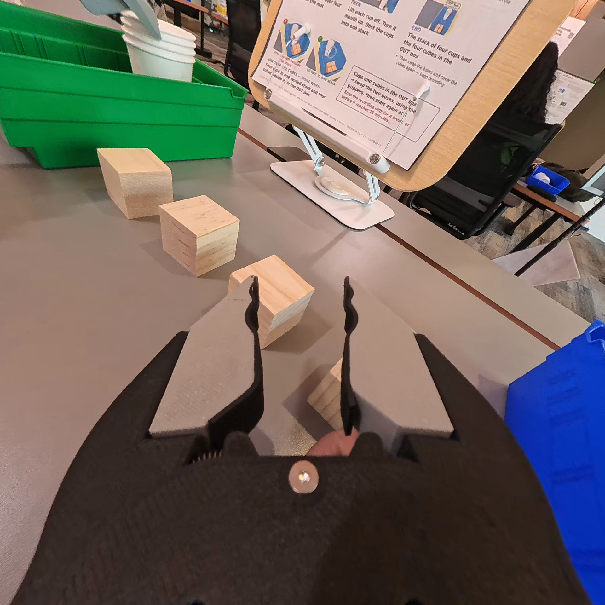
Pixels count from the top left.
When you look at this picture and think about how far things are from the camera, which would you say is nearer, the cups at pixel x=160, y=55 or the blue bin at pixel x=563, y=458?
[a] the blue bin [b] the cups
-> [a] the blue bin
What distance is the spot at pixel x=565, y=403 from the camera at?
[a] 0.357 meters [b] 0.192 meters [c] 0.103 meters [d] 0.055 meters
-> [b] 0.192 meters
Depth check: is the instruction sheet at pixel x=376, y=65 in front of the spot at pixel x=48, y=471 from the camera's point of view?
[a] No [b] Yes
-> [a] No
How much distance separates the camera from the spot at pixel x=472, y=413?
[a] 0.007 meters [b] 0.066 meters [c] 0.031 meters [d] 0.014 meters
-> [b] 0.066 meters
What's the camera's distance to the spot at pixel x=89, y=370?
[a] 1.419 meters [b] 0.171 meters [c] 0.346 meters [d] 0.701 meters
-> [b] 0.171 meters
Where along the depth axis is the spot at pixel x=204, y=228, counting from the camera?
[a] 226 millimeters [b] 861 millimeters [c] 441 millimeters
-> [a] 226 millimeters
